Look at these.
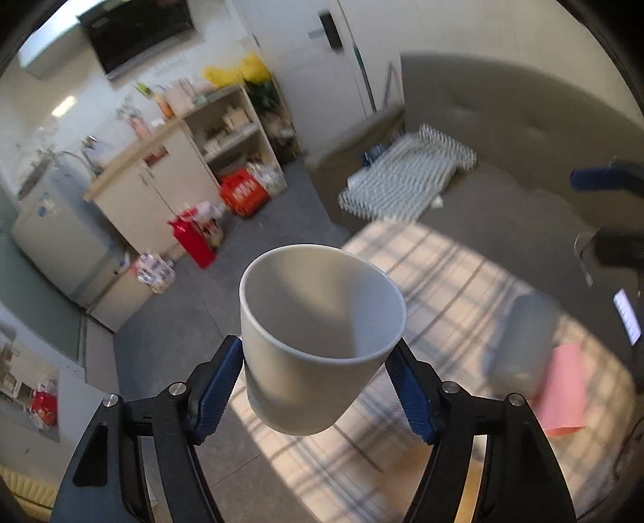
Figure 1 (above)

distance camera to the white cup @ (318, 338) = 14.1 cm.
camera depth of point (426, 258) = 34.2 cm.
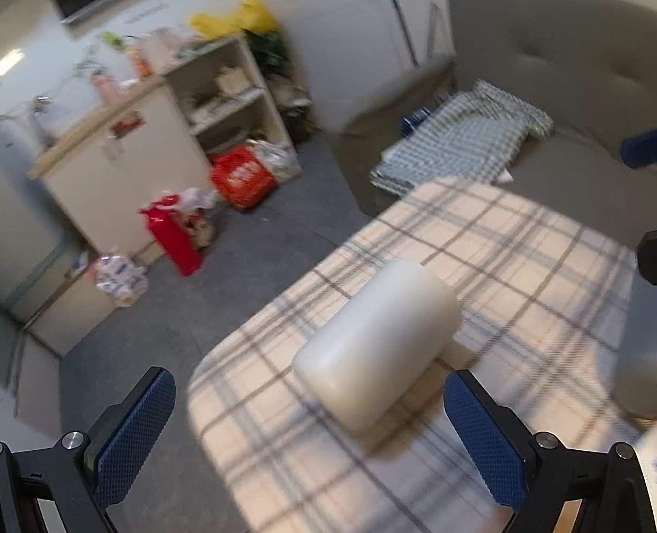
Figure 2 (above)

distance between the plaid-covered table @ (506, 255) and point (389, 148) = 71.1 cm.
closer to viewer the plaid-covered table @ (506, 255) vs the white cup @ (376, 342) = The white cup.
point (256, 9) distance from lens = 133.4 cm.
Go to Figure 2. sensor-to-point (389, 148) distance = 90.0 cm.
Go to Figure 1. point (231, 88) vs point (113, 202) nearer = Point (113, 202).
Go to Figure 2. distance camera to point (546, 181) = 60.8 cm.
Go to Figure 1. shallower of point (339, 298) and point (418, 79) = Point (339, 298).
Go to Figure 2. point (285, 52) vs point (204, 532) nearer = Point (204, 532).
